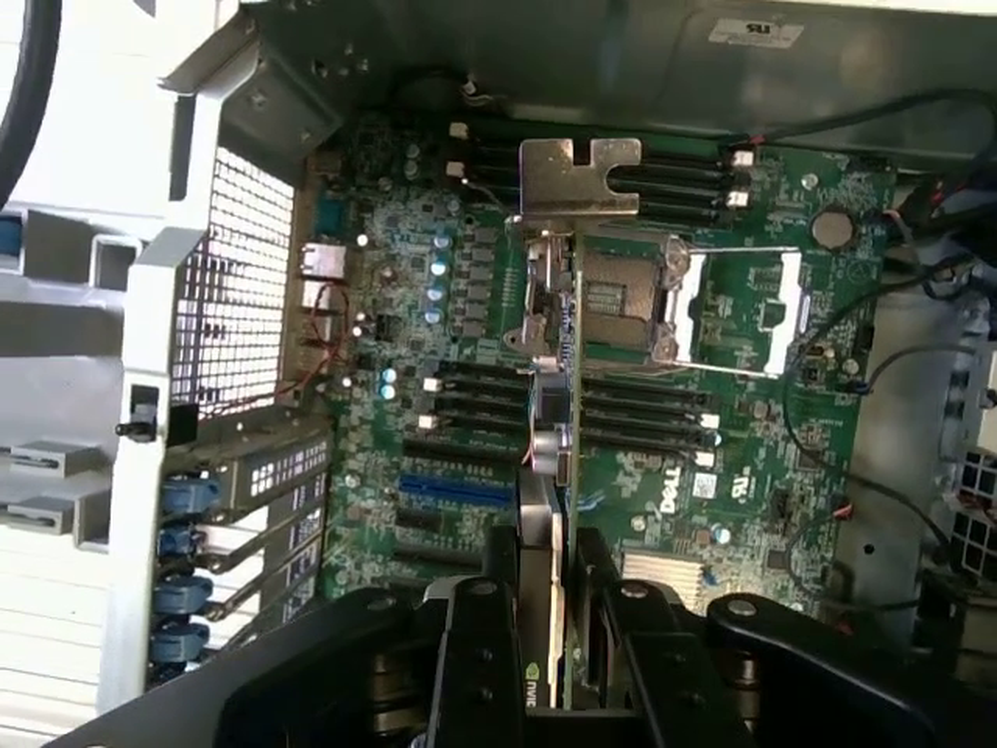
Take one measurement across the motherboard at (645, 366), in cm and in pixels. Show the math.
Physical size: about 30.0 cm
Edge pixels: (302, 352), (860, 375)
Size in pixels = sqrt((860 - 302)^2 + (375 - 352)^2) = 558 px
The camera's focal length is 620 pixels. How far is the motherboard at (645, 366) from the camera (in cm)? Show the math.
Depth = focal length * physical size / size in pixels = 620 * 30.0 / 558 = 33.3 cm
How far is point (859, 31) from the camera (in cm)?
20.7
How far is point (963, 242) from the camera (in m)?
0.316
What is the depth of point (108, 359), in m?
0.380
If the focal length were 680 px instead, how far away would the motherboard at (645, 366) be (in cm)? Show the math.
Depth = focal length * physical size / size in pixels = 680 * 30.0 / 558 = 36.6 cm
